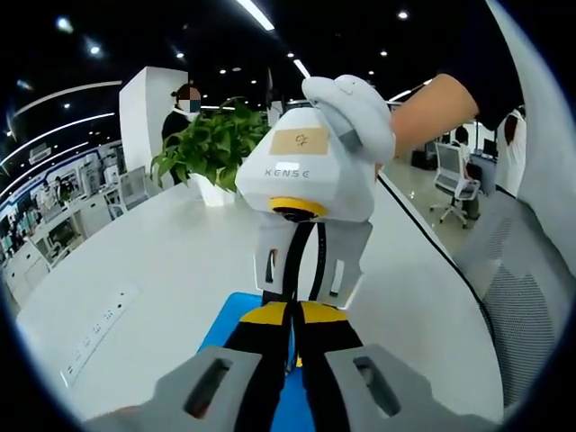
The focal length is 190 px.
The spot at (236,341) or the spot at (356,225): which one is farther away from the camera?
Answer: the spot at (356,225)
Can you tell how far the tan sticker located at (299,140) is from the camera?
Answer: 7.5 centimeters
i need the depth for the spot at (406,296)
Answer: 22.4 centimeters
